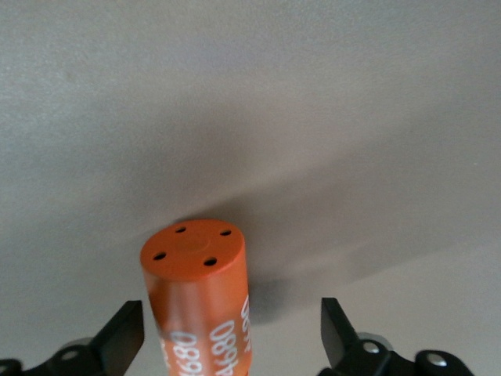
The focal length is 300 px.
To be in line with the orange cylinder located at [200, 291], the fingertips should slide 1 centimeter left.
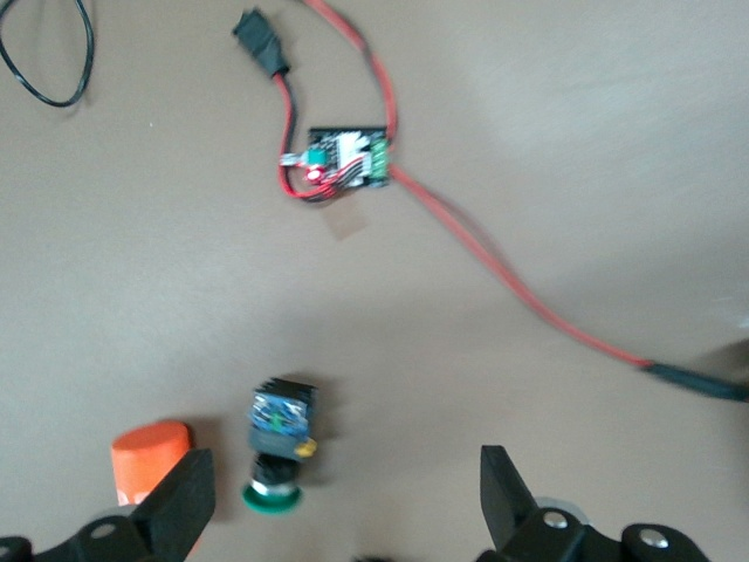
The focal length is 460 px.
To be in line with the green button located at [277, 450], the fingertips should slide 5 centimeters left.
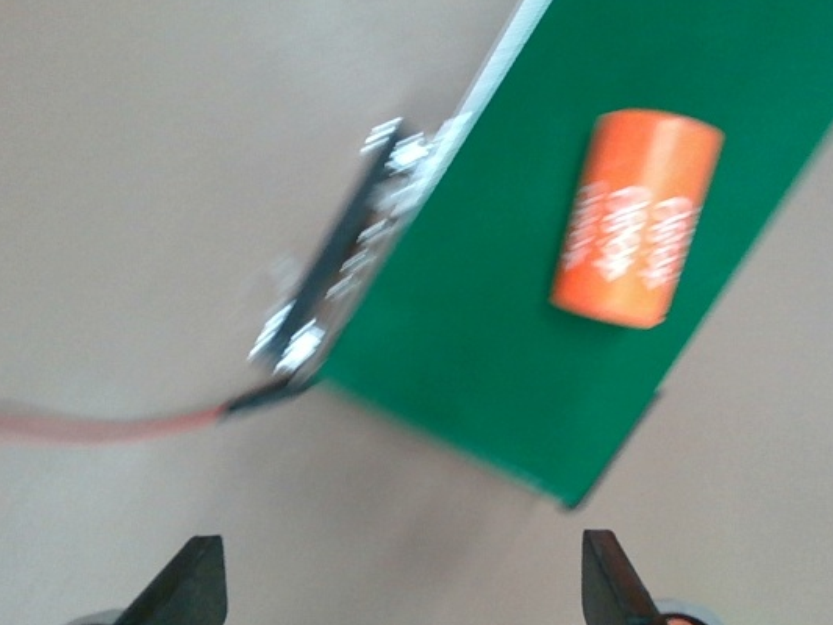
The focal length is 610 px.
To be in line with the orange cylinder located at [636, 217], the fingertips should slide 9 centimeters right.
